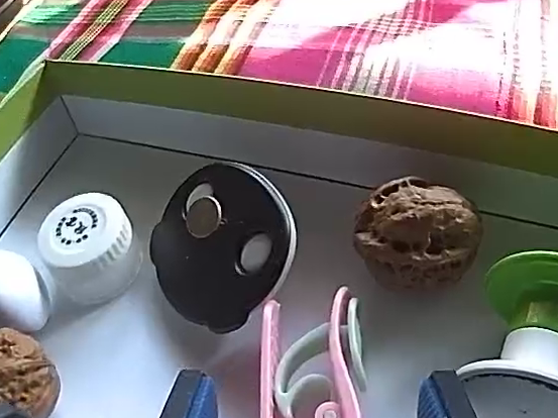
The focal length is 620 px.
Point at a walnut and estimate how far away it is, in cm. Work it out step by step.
Location: (419, 231)
Edge pixels: (355, 219), (476, 252)
Size in pixels = √((476 - 355)² + (252 - 219)²) = 125 px
True size ≈ 3.0 cm
Distance = focal length · true size / size in pixels = 620 · 3.0 / 125 = 14.9 cm
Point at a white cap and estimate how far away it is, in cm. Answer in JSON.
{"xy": [83, 240], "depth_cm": 15.9}
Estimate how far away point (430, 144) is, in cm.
15.9
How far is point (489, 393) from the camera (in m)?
0.12
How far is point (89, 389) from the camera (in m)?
0.15
